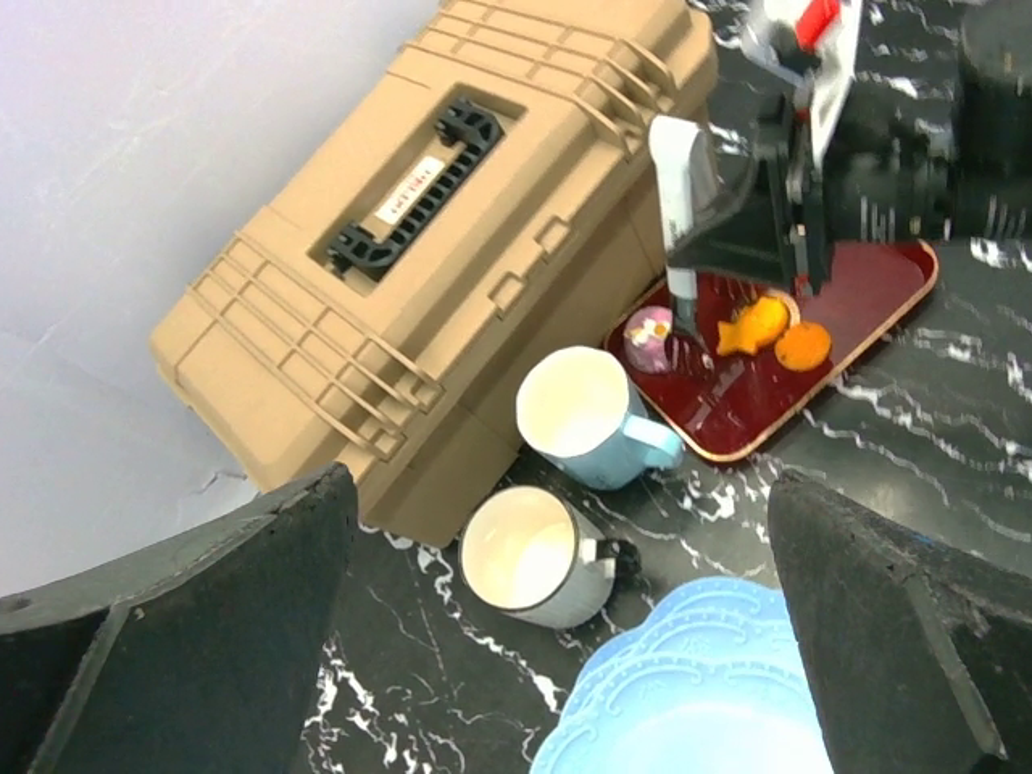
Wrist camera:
Operator: If a printer prints this photo starting from its bottom edge, which of the white mug at (539, 571) or the light-blue mug at (586, 428) gets printed first?
Robot: the white mug
Operator: If this photo were rotated 180 degrees, which would then sit nearer the bottom edge, the white mug at (539, 571) or the light-blue mug at (586, 428)?
Robot: the light-blue mug
Operator: If you cut the picture in two and binned the half with the part of the dark-red tray at (728, 403), which half, left or right, did you bin?
Robot: right
